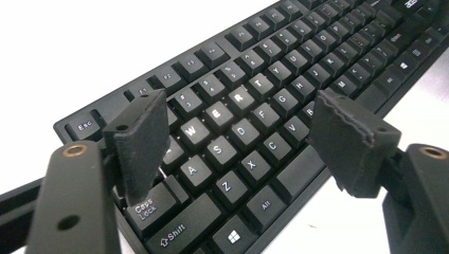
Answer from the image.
width (the key near (x=266, y=205)) = 2.0 cm
the black keyboard observed depth = 18.6 cm
